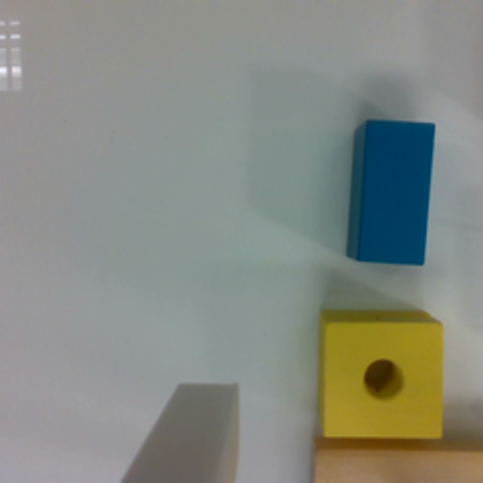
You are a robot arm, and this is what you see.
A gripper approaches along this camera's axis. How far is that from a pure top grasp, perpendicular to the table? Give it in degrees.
Approx. 5°.
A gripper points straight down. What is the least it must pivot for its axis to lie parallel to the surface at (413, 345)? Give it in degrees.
Approx. 88°.
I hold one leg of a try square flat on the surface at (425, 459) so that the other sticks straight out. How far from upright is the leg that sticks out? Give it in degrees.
Approx. 0°.
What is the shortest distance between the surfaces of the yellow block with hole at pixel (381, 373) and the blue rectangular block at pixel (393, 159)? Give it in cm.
Approx. 2.3cm.
